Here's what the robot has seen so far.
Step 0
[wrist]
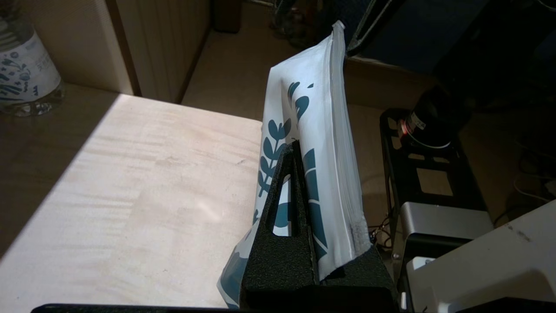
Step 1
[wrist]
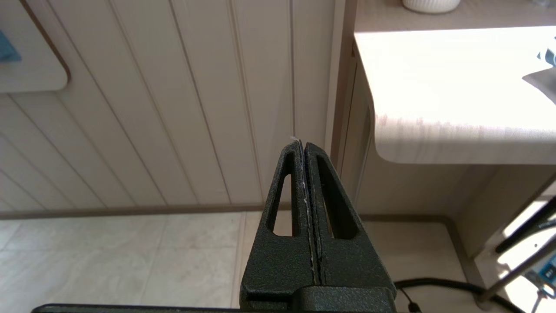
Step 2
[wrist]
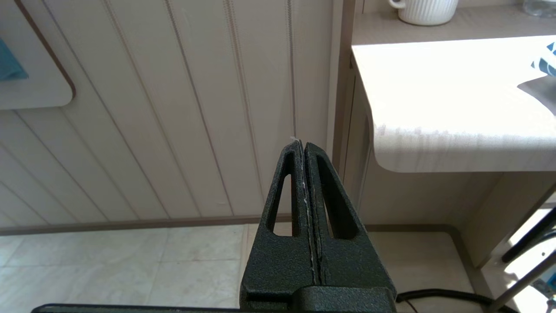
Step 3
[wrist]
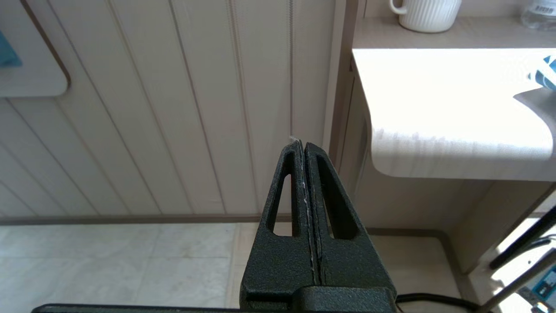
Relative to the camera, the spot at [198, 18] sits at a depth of 0.68m.
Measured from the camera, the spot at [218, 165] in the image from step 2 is 1.03m away.
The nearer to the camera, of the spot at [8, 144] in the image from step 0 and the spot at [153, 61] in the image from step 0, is the spot at [8, 144] in the image from step 0.
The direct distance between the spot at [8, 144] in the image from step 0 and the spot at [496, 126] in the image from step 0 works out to 2.32m.
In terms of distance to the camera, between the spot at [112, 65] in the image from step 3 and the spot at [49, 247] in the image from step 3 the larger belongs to the spot at [49, 247] in the image from step 3.
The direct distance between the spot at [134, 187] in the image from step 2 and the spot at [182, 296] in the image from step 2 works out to 0.46m.
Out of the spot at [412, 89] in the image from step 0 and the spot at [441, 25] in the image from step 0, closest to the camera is the spot at [441, 25] in the image from step 0.
